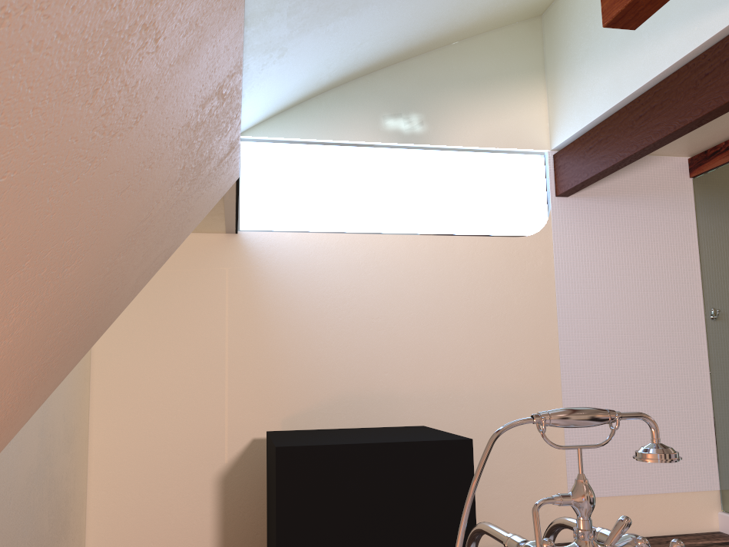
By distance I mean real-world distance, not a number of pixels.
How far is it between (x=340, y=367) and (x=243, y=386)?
580 millimetres

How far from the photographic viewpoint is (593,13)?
411cm

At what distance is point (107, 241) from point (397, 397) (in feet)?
10.4

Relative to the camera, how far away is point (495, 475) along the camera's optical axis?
4.15 meters

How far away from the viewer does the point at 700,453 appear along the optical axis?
4.42 metres

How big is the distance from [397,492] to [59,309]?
2.12m

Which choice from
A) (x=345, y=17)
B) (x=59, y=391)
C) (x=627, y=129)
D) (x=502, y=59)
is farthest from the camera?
(x=502, y=59)

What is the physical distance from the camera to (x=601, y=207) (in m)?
4.57

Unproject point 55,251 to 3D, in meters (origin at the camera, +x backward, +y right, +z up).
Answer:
(-0.91, -0.41, 0.03)

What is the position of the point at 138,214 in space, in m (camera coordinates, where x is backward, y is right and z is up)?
(-1.13, -0.37, 0.10)

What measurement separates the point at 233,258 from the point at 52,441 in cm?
147

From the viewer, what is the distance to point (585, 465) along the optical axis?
14.0ft

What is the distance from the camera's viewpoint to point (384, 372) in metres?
4.10

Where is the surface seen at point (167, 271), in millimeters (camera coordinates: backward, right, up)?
(-3959, -1146, 10)

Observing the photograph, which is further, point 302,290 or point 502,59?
point 502,59

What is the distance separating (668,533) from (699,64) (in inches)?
114

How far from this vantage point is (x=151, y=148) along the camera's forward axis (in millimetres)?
963

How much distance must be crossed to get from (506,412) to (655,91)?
2.02m

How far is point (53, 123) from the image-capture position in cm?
67

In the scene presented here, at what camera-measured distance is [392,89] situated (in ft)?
14.6

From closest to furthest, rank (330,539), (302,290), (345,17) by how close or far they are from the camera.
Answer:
(330,539), (345,17), (302,290)

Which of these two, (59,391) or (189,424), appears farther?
(189,424)

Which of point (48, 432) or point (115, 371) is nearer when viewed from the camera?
point (48, 432)
